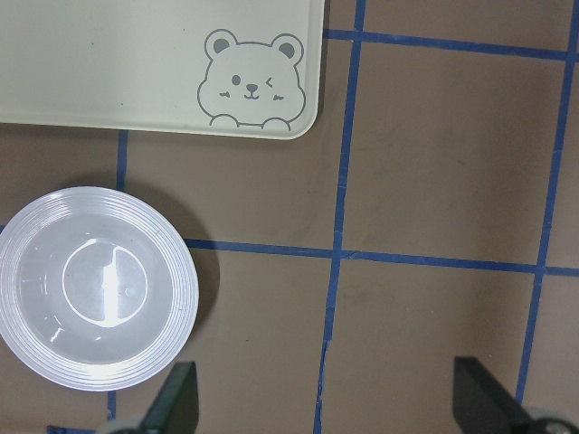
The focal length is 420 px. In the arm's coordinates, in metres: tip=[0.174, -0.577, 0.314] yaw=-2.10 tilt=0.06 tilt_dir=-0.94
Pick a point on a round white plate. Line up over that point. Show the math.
Round white plate: pixel (99, 289)
Where the gripper would land: (296, 252)
Gap right in the image ≈ -0.222 m
Gap up in the image ≈ -0.035 m
Image right, in the arm's axes = (cos(yaw), sin(yaw)) = (cos(-2.10), sin(-2.10)) = (-0.505, -0.863)
Image up, in the arm's axes = (-sin(yaw), cos(yaw)) = (0.863, -0.505)
Move = gap right × image right + gap up × image up = -0.222 × (-0.505, -0.863) + (-0.035) × (0.863, -0.505) = (0.082, 0.209) m
New position = tip + move = (0.174, -0.577) + (0.082, 0.209) = (0.256, -0.368) m
Distance to move = √(0.082² + 0.209²) = 0.225 m
Already lined up (within 0.02 m)? 0.225 ≥ 0.02, so no
